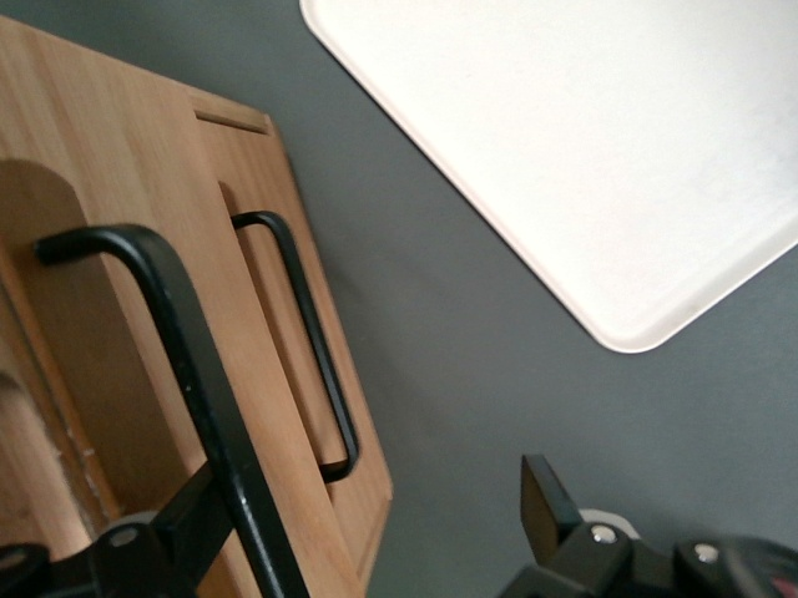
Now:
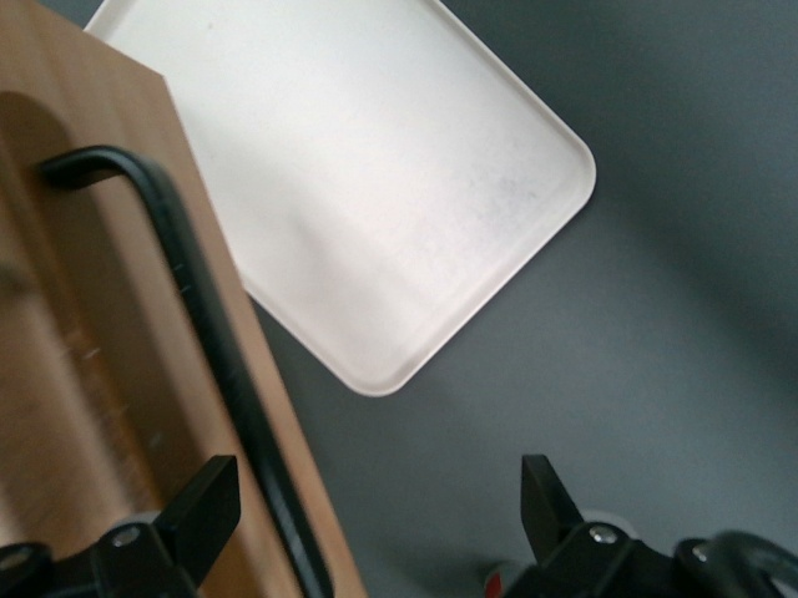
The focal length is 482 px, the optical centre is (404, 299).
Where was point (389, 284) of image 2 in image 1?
[658, 231]
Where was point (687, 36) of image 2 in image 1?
out of view
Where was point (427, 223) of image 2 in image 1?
[714, 164]
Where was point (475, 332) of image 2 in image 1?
[750, 289]
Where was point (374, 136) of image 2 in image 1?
[668, 59]
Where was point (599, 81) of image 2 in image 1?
out of view
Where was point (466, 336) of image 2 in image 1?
[739, 294]
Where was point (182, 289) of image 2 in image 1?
moved
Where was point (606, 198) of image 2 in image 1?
out of view
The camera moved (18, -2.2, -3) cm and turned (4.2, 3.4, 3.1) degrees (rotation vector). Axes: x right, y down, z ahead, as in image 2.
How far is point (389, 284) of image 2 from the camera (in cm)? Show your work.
Match in image 1: (658, 231)
Lens distortion: small
Without the rotation = (658, 231) rotated by (-4.2, -3.4, -3.1) degrees = (618, 256)
Shift in x = 618 - 389 = 229 px
Pixels from centre = 618 - 404 = 214 px
Depth = (focal length × move right - pixels from centre × move ahead) / shift = (482 × 18 - 214 × (-3)) / 229 = (8676 - (-642)) / 229 = 9318 / 229 = 40.7 cm
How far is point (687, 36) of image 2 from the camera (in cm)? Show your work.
Match in image 1: out of view, so can't triangulate
Estimated depth ≈ 35.3 cm
